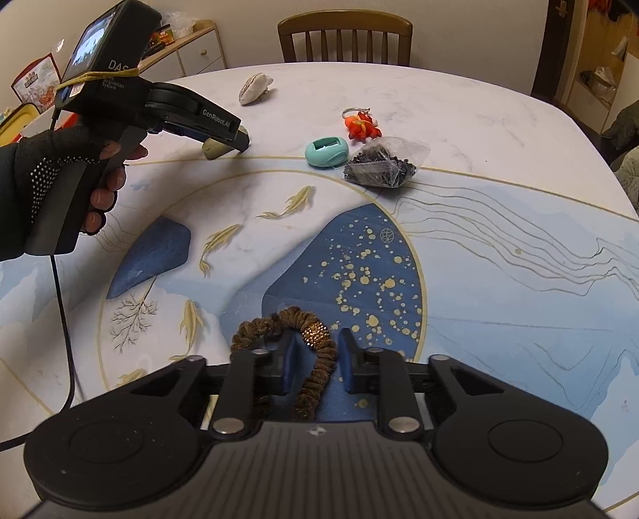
Along the camera's viewing axis, point (220,68) is 100 cm out.
The estimated depth of point (233,276) from the camera is 21 cm.
Taking depth into account, point (233,276) and the brown scrunchie at pixel (320,359) are 9 cm apart.
Of the brown scrunchie at pixel (320,359) and point (399,115), nearest the camera position is the brown scrunchie at pixel (320,359).
Straight-line distance, point (275,201) to point (521,162): 27 cm.
Going straight from point (399,115) to point (528,127) covers 19 cm.
Between point (528,127) and point (521,162), the one lying at greater depth is point (528,127).
Point (275,201) sits 25 cm from the camera.
